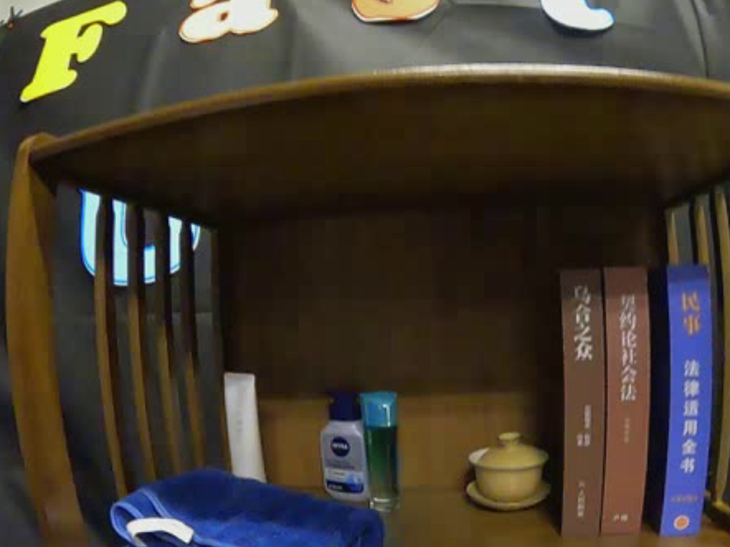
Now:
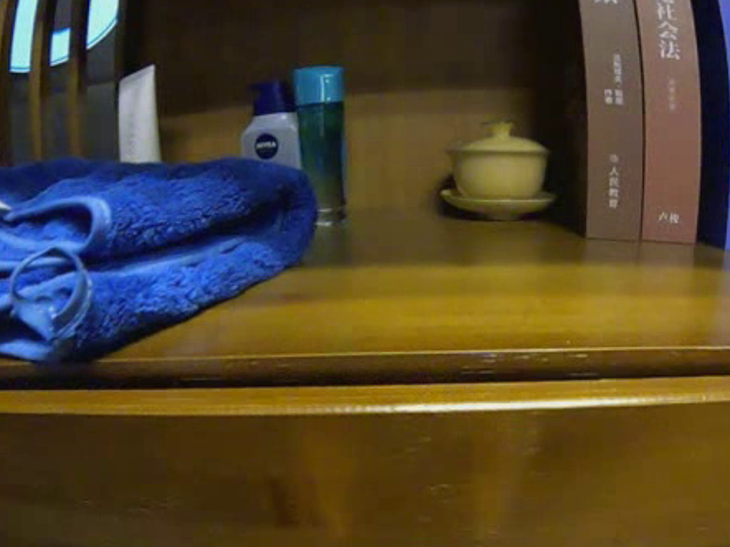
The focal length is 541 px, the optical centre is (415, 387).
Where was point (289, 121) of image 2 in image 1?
[357, 430]
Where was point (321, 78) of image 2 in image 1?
[381, 404]
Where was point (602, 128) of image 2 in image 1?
[573, 462]
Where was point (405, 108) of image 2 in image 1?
[442, 406]
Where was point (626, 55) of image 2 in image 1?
[595, 403]
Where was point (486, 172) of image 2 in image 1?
[497, 482]
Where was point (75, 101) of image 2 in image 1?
[194, 394]
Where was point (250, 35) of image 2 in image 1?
[323, 336]
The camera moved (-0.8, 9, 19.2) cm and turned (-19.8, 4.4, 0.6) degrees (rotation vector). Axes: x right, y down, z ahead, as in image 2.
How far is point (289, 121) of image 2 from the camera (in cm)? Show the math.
Same point in image 1: (357, 430)
Lens distortion: too large to triangulate
Depth by eye ≈ 36.7 cm
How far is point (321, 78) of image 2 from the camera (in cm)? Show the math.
Same point in image 1: (381, 404)
Lens distortion: too large to triangulate
Depth by eye ≈ 32.4 cm
